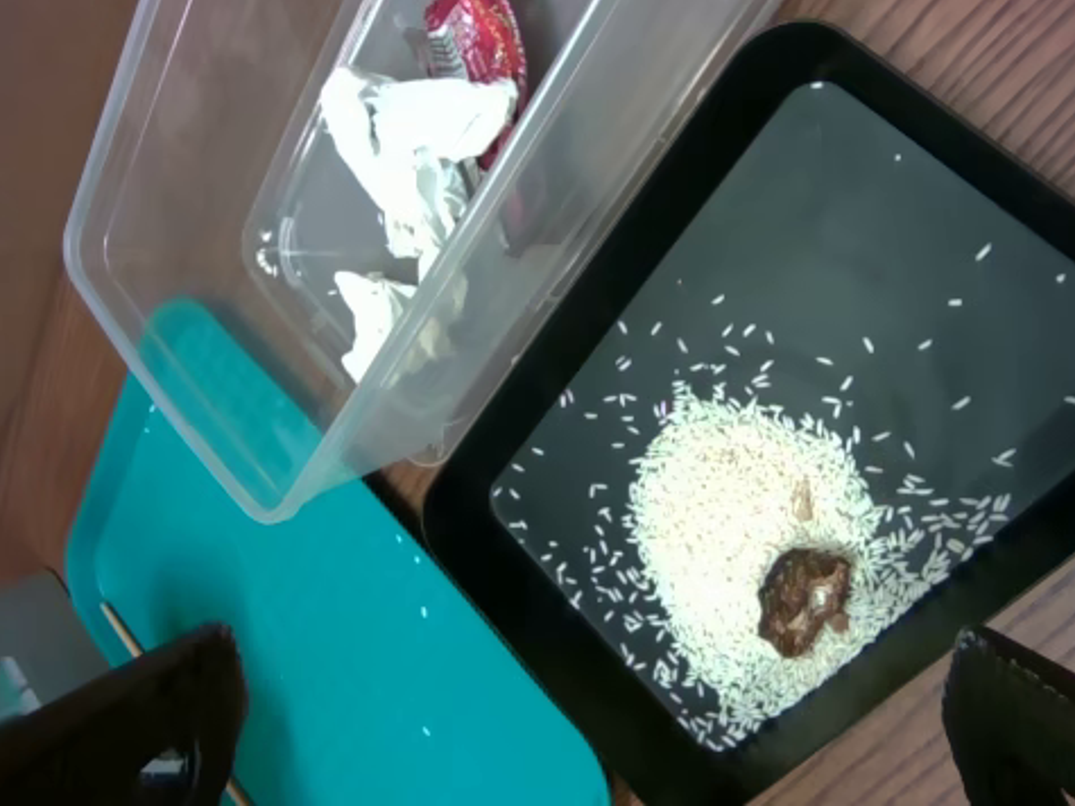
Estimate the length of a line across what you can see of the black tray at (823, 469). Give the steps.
Actual span ~ 29.2 cm
Edges: (611, 764), (1035, 177)
Apparent span = sqrt((1035 - 611)**2 + (764 - 177)**2) = 724 px
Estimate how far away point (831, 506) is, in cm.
29.1
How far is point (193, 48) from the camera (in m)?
0.321
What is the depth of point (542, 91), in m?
0.217
